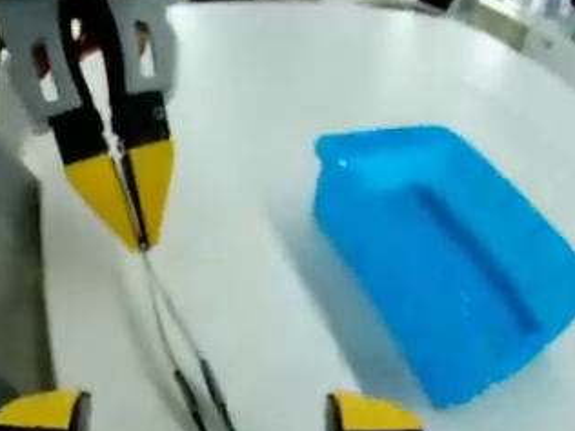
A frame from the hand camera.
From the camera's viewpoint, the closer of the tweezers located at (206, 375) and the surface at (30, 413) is the surface at (30, 413).
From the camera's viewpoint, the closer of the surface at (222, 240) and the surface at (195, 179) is the surface at (222, 240).
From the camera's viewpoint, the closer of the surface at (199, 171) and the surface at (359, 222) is the surface at (359, 222).
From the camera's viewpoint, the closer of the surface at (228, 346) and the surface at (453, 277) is the surface at (228, 346).
